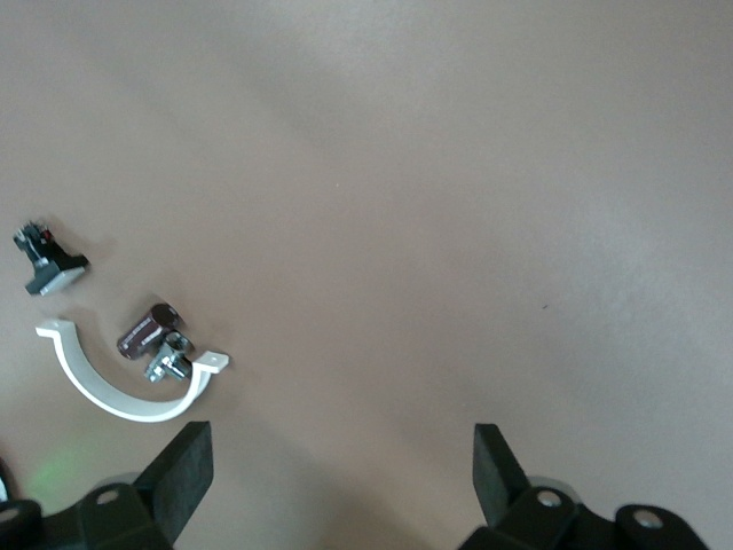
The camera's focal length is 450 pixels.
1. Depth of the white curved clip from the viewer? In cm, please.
47.3 cm
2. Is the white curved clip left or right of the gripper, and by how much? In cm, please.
Left by 28.0 cm
